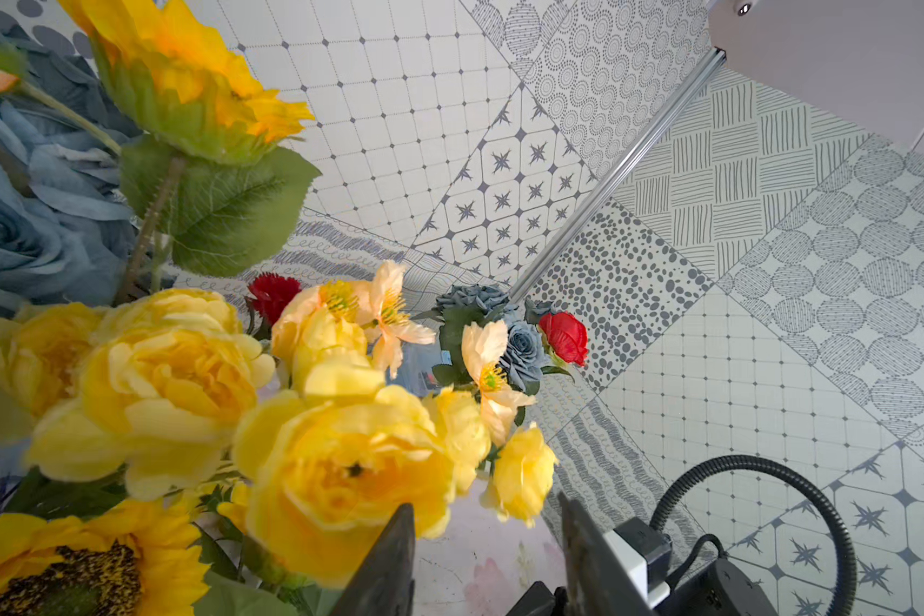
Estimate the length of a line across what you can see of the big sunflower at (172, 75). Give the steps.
Physical size ≈ 4.6 cm
Edge pixels: (135, 120), (212, 29)
Apparent size = √((212 - 135)² + (120 - 29)²) = 119 px
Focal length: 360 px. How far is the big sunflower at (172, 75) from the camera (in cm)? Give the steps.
Distance = focal length · physical size / apparent size = 360 · 4.6 / 119 = 13.9 cm
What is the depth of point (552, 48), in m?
0.590
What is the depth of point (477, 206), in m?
0.736
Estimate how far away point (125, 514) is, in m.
0.158
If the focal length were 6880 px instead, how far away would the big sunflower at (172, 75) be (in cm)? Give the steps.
Distance = focal length · physical size / apparent size = 6880 · 4.6 / 119 = 265.9 cm
